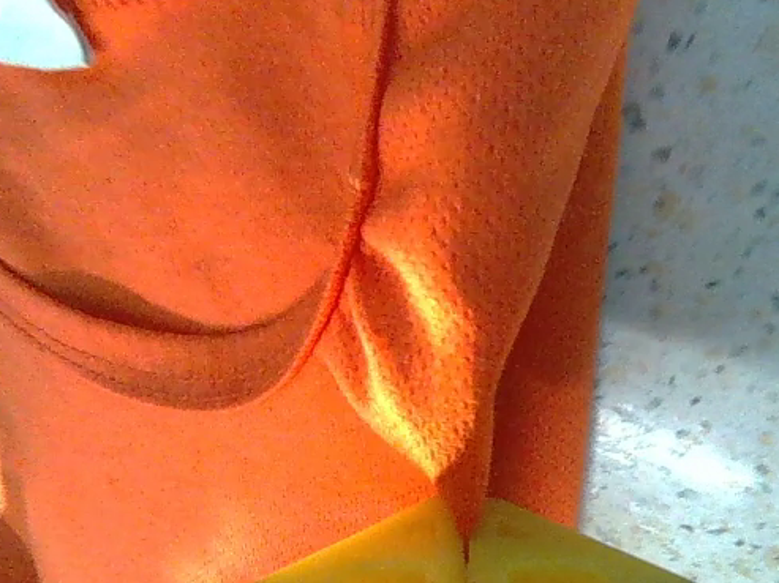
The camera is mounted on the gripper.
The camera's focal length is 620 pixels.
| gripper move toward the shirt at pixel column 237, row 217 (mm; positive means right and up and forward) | (-48, 31, 55) |
